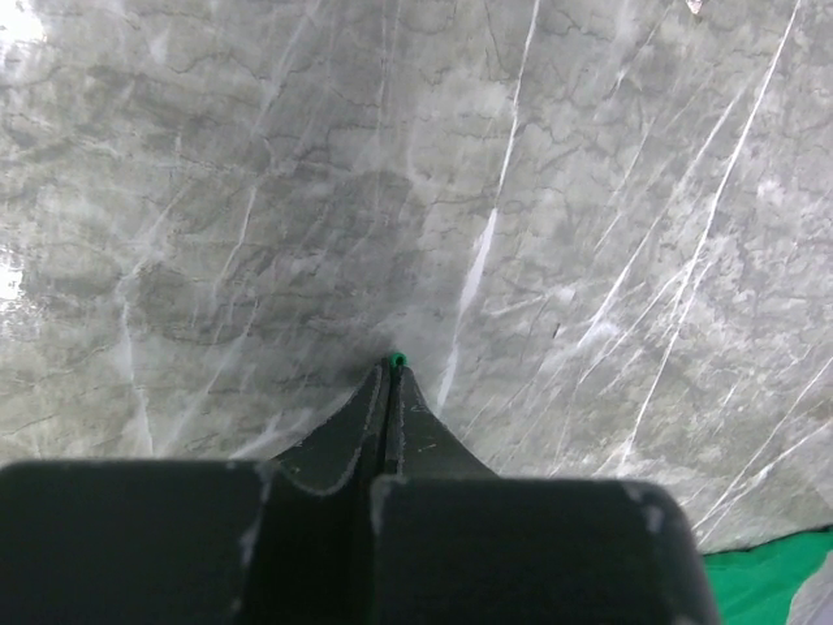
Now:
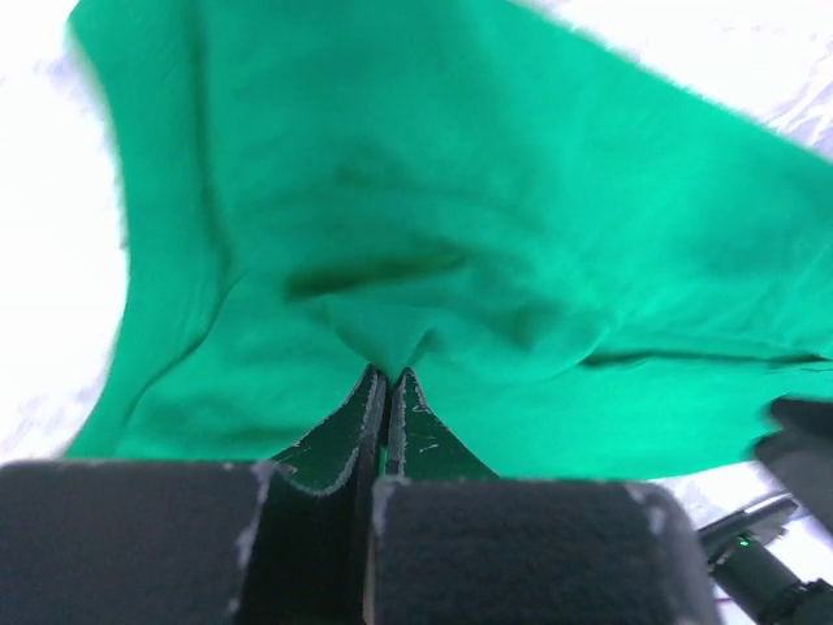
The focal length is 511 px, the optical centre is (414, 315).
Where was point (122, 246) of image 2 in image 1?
out of view
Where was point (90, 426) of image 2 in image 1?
out of view
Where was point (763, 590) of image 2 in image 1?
out of view
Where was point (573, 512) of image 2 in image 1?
on the gripper
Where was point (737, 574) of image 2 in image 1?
out of view
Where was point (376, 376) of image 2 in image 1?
on the gripper
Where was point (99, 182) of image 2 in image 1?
out of view
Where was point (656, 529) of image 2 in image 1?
on the gripper
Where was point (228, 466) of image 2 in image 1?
on the gripper
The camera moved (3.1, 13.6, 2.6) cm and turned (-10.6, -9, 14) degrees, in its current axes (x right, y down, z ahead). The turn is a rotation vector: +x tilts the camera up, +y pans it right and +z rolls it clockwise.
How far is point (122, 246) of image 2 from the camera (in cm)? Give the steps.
Same point in image 1: out of view, so can't triangulate
Depth by eye ≈ 16.2 cm
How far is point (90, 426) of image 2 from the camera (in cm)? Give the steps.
Same point in image 1: out of view, so can't triangulate
Depth by eye ≈ 18.4 cm
